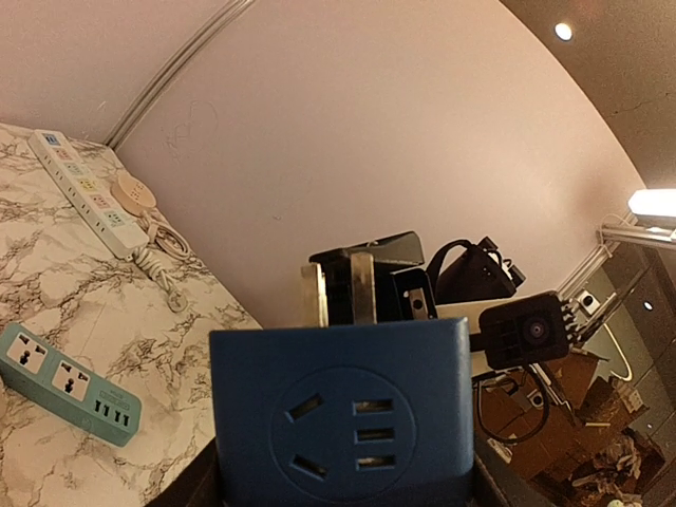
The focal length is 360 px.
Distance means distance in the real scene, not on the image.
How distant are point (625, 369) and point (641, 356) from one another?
226 millimetres

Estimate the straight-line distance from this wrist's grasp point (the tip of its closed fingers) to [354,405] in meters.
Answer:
0.032

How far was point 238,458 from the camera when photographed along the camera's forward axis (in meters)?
0.069

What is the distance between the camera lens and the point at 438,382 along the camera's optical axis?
0.072 metres

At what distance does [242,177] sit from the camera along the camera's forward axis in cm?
74.8

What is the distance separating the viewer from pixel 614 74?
1551 mm

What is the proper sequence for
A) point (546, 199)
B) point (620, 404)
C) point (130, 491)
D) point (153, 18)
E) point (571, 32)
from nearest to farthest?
point (130, 491), point (153, 18), point (546, 199), point (571, 32), point (620, 404)

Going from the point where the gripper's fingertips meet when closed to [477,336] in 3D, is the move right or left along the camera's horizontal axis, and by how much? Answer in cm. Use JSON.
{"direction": "right", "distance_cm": 7.4}

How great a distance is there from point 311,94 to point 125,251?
498 millimetres

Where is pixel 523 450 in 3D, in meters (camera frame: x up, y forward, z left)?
(-1.406, 2.163, -1.323)

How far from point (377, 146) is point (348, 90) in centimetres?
14.2

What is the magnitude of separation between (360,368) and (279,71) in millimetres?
796

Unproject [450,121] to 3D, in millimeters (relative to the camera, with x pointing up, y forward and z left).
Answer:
(300, 712, -229)

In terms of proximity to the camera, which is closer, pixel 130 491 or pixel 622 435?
pixel 130 491

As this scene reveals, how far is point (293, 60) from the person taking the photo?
0.710m

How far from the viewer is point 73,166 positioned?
479 mm

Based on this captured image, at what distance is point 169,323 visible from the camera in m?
0.490

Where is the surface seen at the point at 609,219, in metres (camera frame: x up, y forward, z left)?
(0.101, 0.706, -0.651)

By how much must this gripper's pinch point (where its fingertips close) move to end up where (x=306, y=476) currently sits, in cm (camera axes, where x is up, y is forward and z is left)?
(0.6, -2.6, 0.9)

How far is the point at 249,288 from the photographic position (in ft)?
2.547

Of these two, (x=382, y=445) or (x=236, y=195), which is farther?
(x=236, y=195)

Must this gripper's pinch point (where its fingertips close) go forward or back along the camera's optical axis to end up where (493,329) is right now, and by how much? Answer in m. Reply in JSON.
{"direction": "forward", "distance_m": 0.088}

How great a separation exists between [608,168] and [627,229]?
0.572 feet

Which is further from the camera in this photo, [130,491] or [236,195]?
[236,195]

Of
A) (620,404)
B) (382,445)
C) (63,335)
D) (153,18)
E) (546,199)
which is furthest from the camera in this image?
(620,404)

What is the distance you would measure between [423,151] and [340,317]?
602 mm

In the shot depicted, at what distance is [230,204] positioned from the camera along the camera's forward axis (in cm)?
75.6
